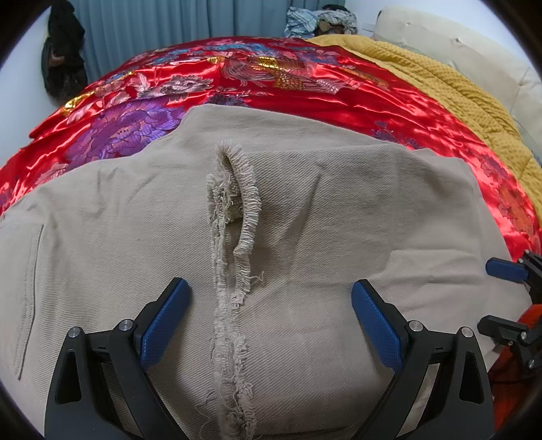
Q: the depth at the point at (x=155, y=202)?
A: 121 mm
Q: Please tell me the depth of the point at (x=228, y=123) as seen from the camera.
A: 139 mm
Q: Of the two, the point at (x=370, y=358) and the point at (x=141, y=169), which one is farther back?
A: the point at (x=141, y=169)
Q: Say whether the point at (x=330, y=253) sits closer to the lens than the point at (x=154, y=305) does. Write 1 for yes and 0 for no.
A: 0
